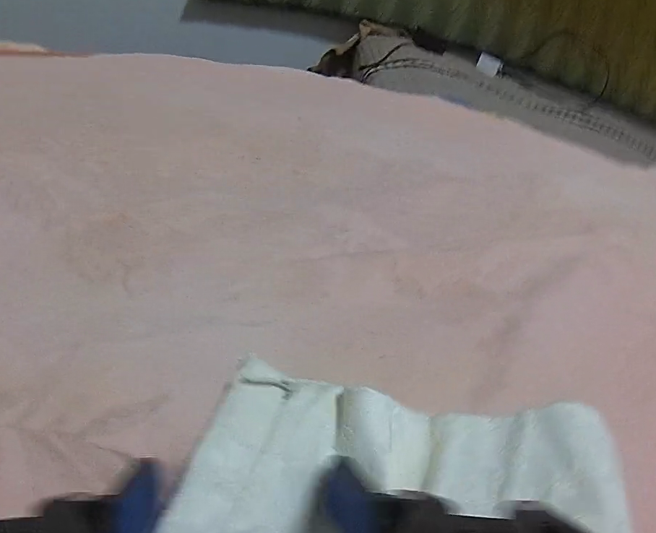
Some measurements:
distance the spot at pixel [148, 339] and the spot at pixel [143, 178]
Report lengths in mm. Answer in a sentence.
Measured in 3D, the distance from the spot at pixel [148, 339] to the spot at pixel [143, 178] is 129 mm.
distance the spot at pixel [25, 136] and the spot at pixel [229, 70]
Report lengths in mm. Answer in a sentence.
Measured in 3D, the distance from the spot at pixel [25, 136] to the spot at pixel [229, 70] is 225 mm.
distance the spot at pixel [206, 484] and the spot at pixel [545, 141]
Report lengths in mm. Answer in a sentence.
Measured in 3D, the distance from the spot at pixel [206, 484] to the spot at pixel [545, 141] is 479 mm.
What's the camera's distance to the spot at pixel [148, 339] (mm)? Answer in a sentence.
Looking through the camera, the spot at pixel [148, 339] is about 179 mm away.
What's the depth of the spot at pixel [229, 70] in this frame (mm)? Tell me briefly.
The spot at pixel [229, 70] sits 483 mm from the camera.
